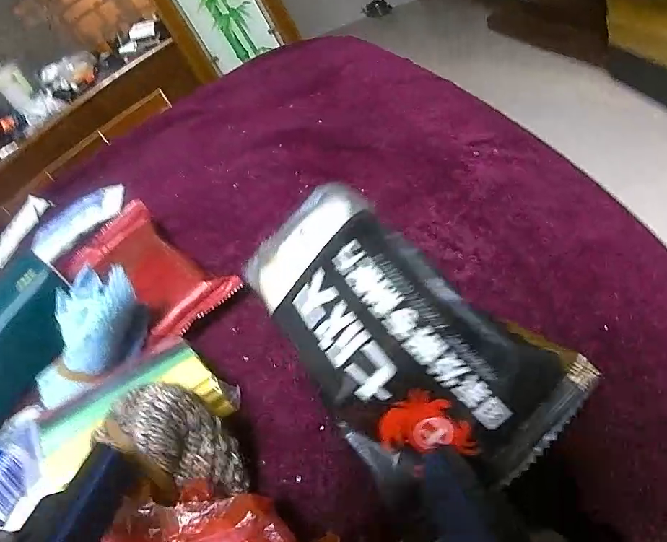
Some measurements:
Report the depth value at the spot at (426,149). [centimetres] Answer in JSON. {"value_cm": 25.2}
distance the spot at (219,517) and the spot at (188,77)
[centimetres] Answer in JSON. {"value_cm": 119.5}
For this image, is the camera closer to the spot at (188,77) or not, when compared with the spot at (171,345)? Answer in JSON. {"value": false}
Is the camera more than 30 cm away from the spot at (76,181)? Answer in JSON. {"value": true}
